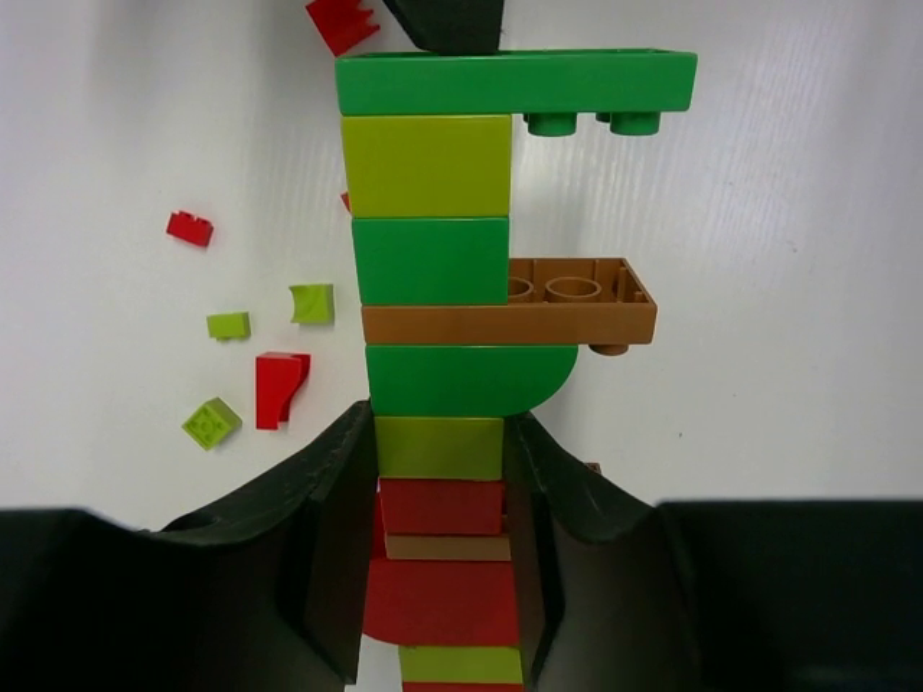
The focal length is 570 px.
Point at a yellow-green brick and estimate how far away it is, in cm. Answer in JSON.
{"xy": [411, 165], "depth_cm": 10.8}
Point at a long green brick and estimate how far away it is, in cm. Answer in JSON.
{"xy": [632, 80], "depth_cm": 9.9}
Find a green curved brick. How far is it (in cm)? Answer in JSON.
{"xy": [414, 381], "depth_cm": 13.1}
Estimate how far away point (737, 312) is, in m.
0.243
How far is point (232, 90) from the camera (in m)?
0.238
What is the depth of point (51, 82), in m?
0.240
